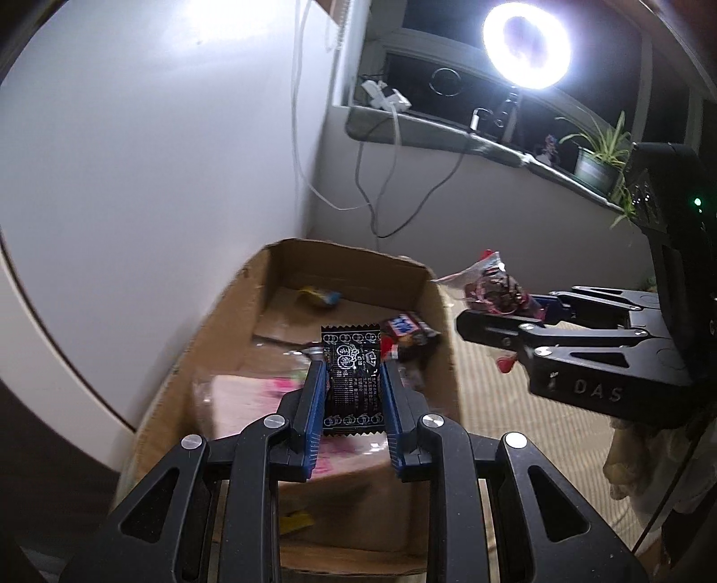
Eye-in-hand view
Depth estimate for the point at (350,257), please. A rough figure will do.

That's 27 centimeters.

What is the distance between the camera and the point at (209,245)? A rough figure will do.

Roughly 24 centimeters from the viewpoint.

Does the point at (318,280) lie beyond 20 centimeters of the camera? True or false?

True.

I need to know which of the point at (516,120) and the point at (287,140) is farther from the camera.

The point at (516,120) is further away.

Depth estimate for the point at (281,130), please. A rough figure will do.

Maybe 33 centimeters.

